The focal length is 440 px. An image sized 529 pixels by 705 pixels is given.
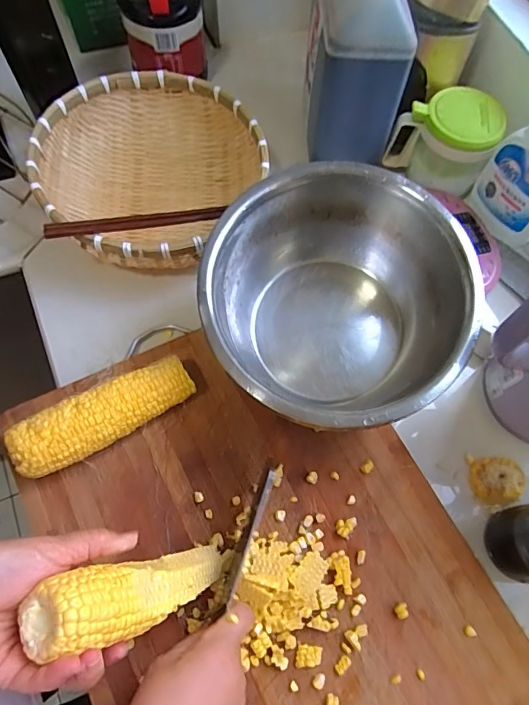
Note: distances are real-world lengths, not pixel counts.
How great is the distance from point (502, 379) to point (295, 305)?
0.737 ft

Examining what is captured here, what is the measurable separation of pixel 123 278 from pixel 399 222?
31.6 cm

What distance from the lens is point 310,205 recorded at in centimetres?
45.3

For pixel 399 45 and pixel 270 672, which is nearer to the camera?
pixel 270 672

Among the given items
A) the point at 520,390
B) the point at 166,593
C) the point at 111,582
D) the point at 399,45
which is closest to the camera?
the point at 111,582

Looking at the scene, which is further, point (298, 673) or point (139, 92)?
point (139, 92)

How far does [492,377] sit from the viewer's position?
45.4 cm

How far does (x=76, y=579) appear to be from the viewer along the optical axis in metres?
0.260

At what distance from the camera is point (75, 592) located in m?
0.251

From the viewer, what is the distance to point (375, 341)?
47.1cm

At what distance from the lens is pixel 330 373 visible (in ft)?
1.531

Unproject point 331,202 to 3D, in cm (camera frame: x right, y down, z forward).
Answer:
(6.6, -14.4, 44.8)

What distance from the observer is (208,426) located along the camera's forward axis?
437mm

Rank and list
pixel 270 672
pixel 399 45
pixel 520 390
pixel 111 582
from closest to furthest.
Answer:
pixel 111 582 → pixel 270 672 → pixel 520 390 → pixel 399 45

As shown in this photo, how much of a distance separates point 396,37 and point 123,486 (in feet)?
1.641

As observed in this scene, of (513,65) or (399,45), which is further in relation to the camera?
(513,65)

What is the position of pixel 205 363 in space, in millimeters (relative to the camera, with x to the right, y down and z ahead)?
(-60, 14, 467)

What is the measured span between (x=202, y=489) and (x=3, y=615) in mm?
182

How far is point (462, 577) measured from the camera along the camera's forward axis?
375mm

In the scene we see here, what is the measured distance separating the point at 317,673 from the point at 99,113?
644mm

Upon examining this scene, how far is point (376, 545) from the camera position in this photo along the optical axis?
0.386 m

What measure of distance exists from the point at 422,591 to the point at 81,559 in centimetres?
28.6

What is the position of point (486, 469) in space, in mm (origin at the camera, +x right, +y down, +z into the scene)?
(222, 117, 424)
